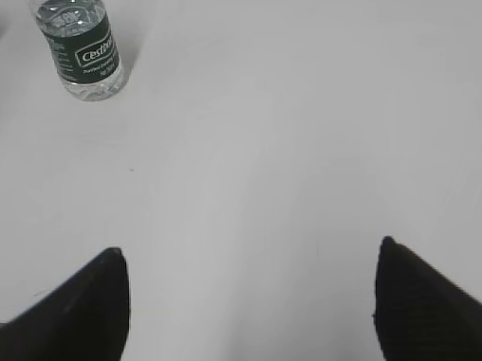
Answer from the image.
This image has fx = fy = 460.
fingertips to the bottle: 33.6 centimetres.
